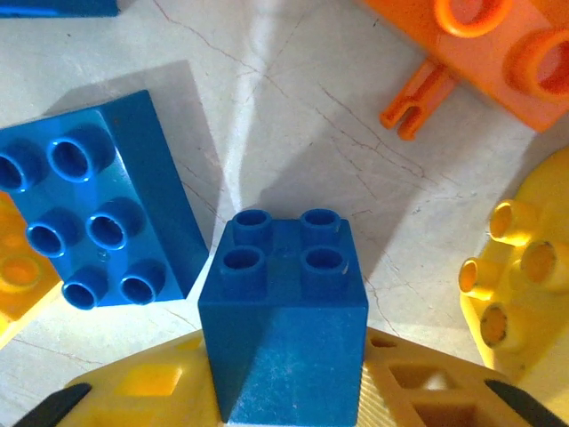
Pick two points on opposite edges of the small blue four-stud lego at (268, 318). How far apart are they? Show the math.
Actual span ~ 3.2 cm
Edge pixels: (200, 318), (367, 318)
Span in pixels = 367 - 200 = 167 px
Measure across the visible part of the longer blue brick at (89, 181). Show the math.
Actual span ~ 4.4 cm
Edge pixels: (64, 114), (135, 304)
Span in pixels = sqrt((135 - 64)**2 + (304 - 114)**2) = 203 px
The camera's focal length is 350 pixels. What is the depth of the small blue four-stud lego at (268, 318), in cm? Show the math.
Depth = focal length * actual span / span in pixels = 350 * 3.2 / 167 = 6.7 cm
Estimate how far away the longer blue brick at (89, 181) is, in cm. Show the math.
Depth = focal length * actual span / span in pixels = 350 * 4.4 / 203 = 7.6 cm
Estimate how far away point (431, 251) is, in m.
0.091
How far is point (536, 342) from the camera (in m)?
0.063
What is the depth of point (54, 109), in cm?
8.7
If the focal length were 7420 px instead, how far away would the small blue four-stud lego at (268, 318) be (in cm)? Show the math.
Depth = focal length * actual span / span in pixels = 7420 * 3.2 / 167 = 142.2 cm
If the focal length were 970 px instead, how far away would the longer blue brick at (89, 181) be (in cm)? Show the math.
Depth = focal length * actual span / span in pixels = 970 * 4.4 / 203 = 21.0 cm
